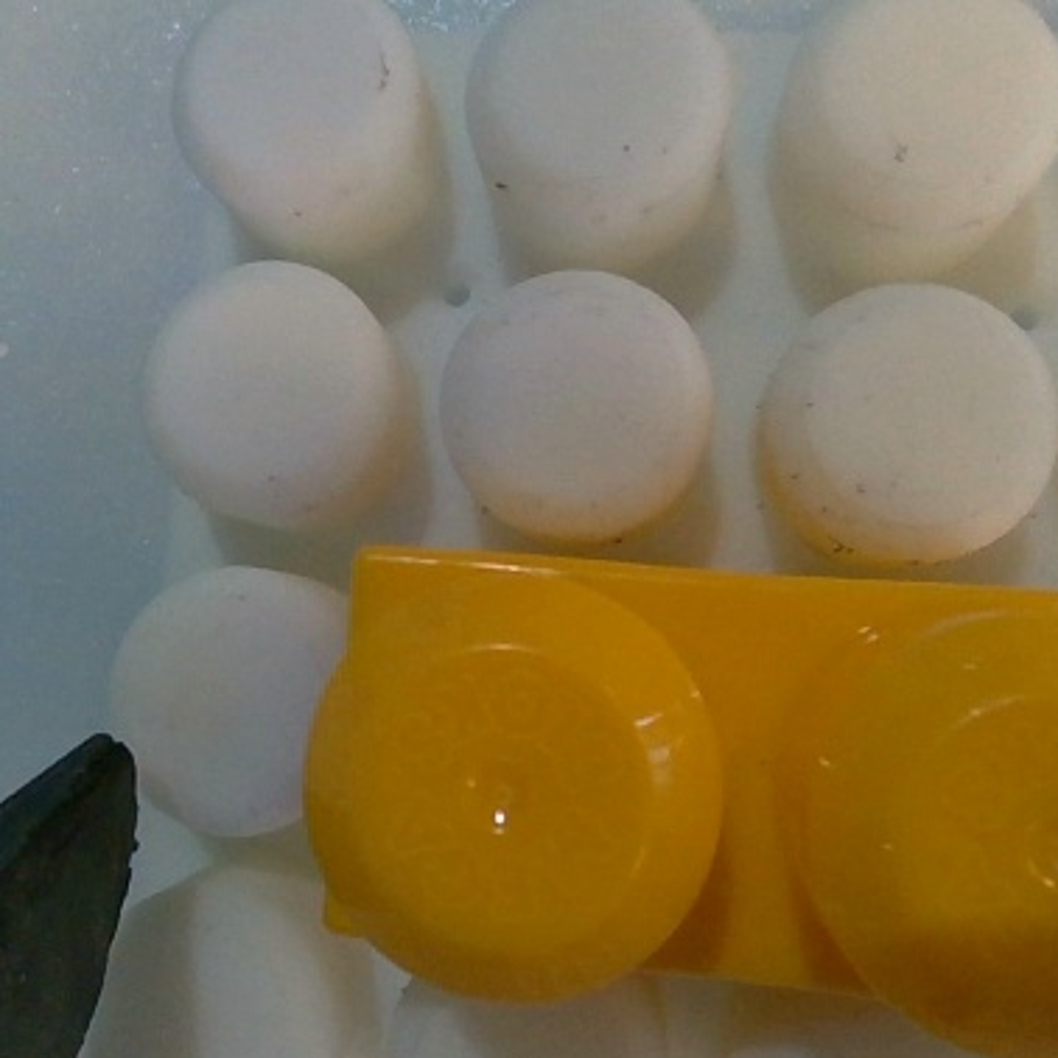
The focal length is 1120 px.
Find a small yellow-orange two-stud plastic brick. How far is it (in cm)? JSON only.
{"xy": [782, 807], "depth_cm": 7.8}
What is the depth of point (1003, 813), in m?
0.065
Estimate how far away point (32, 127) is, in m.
0.149
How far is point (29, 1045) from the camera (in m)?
0.082
